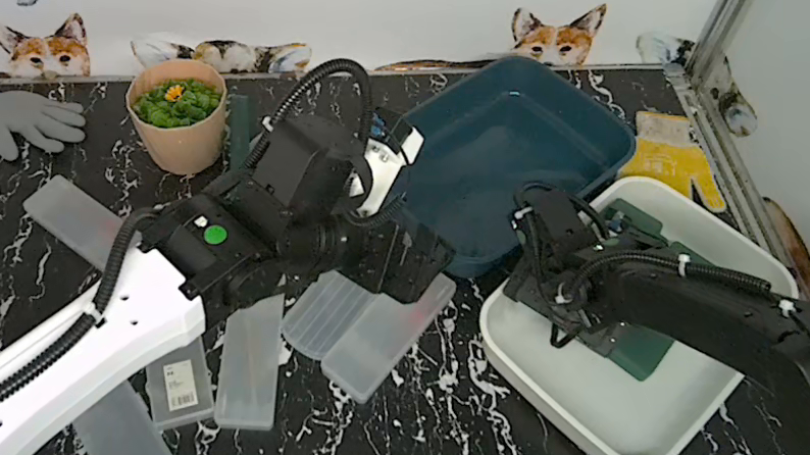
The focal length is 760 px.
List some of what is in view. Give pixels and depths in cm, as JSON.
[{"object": "dark green case", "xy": [244, 94], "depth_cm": 122.1}, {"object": "pink pot with green plant", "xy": [179, 107], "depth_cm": 103.3}, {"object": "grey work glove", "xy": [9, 116], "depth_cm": 118.6}]
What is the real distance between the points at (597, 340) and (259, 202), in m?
0.479
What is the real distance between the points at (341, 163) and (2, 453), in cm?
28.1
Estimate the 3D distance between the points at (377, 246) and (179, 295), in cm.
20.4
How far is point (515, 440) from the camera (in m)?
0.868
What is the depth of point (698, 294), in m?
0.580
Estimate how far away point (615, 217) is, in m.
0.846
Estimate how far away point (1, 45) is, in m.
1.234
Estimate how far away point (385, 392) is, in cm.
90.1
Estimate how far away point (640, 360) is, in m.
0.896
